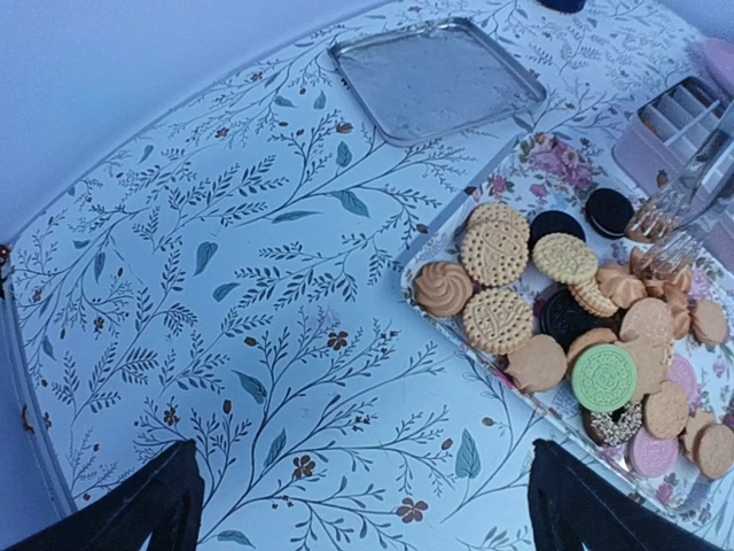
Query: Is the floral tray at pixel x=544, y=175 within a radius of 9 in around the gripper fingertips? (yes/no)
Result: No.
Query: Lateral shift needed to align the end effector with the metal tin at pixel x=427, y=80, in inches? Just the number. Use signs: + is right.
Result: 2.6
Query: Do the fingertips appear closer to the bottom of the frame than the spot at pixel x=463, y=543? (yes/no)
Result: No.
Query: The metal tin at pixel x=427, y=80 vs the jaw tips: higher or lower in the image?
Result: Higher.
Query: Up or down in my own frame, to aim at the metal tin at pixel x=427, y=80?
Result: up
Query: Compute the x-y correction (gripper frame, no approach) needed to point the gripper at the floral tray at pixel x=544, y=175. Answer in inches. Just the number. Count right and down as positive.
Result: [6.2, -1.1]
